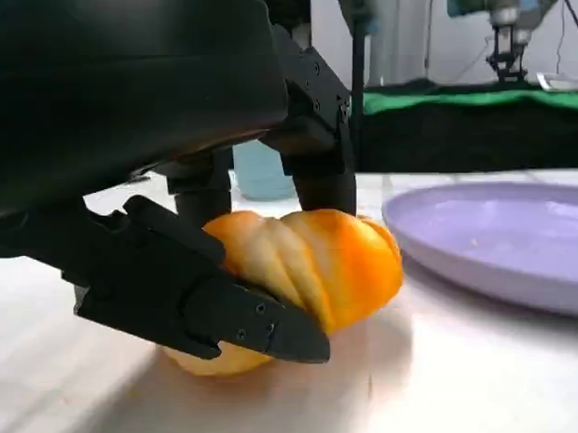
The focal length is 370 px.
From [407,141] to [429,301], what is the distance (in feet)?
2.068

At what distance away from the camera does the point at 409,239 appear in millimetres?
198

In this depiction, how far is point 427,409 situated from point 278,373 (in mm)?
56

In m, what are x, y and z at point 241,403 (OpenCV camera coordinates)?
(-0.017, 0.067, 0.130)

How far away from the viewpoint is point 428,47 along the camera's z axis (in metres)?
1.822

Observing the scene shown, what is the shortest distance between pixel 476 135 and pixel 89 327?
0.737 meters

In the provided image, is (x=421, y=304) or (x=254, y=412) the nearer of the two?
(x=254, y=412)

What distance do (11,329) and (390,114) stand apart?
73.0cm

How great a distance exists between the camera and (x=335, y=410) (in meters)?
0.125

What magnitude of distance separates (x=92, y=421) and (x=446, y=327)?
14.7 cm

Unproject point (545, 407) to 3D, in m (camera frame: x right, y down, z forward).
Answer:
(0.086, 0.064, 0.120)

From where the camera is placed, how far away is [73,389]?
141 millimetres

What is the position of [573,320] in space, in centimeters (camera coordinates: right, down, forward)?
(13.1, 4.8, 16.4)

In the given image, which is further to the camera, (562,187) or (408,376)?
(562,187)

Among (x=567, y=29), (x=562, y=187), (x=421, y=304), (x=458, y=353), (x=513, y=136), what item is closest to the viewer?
(x=458, y=353)

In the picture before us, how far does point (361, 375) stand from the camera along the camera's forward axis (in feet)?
0.459

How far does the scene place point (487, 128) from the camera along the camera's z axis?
704 mm

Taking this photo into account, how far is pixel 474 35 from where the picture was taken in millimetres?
1738

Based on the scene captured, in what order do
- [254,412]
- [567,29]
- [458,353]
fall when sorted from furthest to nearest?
[567,29] → [458,353] → [254,412]

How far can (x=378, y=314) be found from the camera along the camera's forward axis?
0.590 feet

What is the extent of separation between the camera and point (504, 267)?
0.510 ft

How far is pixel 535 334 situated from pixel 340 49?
181.7cm
